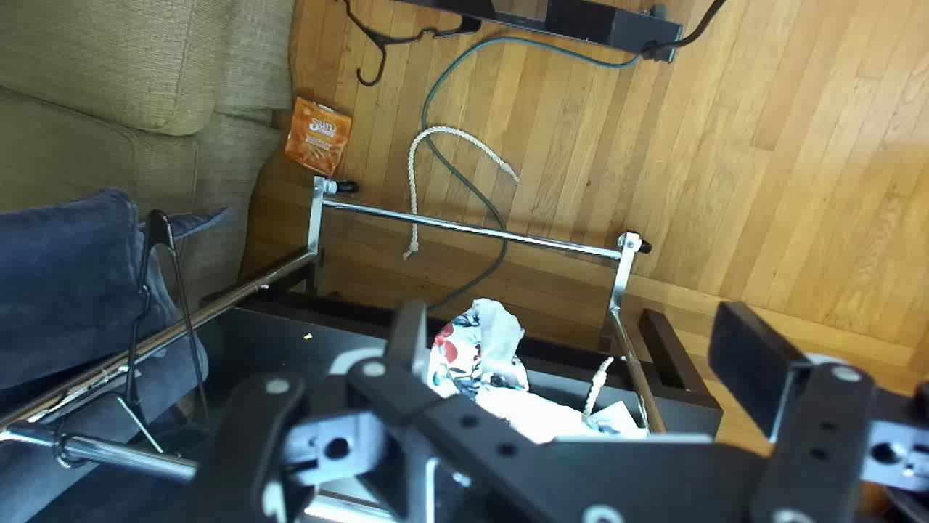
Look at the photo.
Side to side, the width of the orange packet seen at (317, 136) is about 0.143 m.
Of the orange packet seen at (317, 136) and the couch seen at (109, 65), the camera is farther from the orange packet.
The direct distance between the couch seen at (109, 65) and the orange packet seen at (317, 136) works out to 0.485 m.
